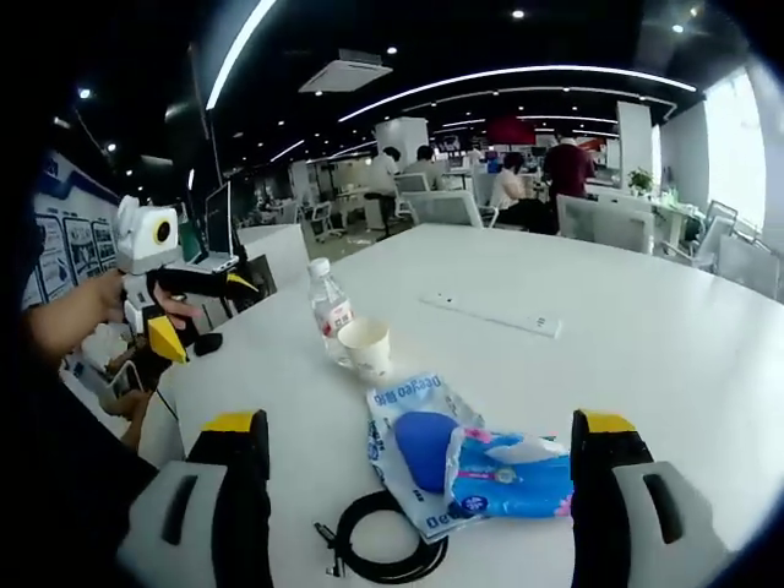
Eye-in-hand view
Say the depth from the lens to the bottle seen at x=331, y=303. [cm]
Close to 36cm.
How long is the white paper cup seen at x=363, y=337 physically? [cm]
My estimate is 10cm.
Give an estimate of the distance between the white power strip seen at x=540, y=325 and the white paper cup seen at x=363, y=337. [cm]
Close to 32cm.
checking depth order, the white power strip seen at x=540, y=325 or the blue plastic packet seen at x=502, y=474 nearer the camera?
The blue plastic packet is nearer.
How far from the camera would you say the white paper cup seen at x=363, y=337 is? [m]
0.37m, roughly.
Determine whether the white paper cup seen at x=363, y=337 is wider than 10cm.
no
